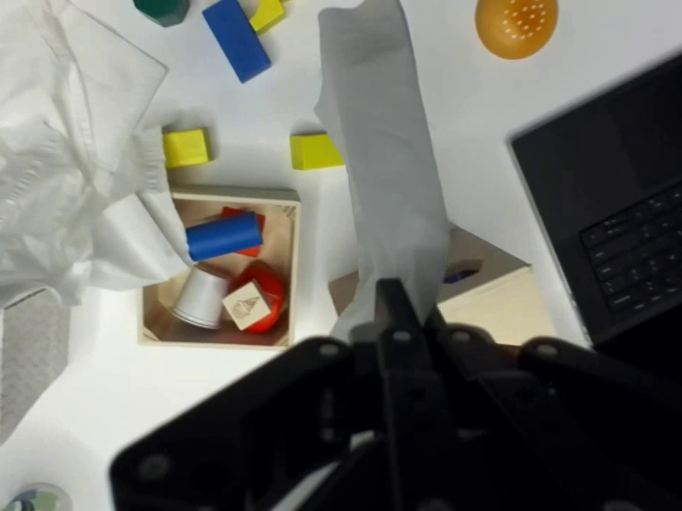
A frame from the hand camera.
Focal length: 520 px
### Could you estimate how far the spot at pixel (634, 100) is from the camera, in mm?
492 mm

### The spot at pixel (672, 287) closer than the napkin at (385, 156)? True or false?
false

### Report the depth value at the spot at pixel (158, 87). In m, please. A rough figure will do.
0.45 m

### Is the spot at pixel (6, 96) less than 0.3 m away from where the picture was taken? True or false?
false

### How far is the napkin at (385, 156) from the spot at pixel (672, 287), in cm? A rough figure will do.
48 cm

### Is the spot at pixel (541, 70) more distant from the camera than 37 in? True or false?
false

